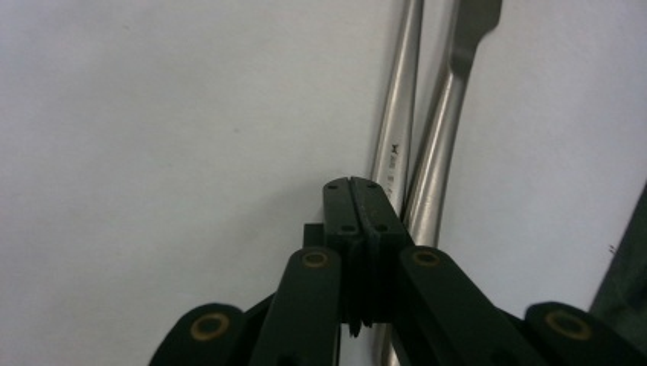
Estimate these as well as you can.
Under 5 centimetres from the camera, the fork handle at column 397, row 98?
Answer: No
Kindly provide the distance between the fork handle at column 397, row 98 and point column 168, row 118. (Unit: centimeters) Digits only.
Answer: 7.9
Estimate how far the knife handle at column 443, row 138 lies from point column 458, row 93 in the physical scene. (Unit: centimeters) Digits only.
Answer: 1.9
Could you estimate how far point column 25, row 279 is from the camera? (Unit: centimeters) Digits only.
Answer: 9.3
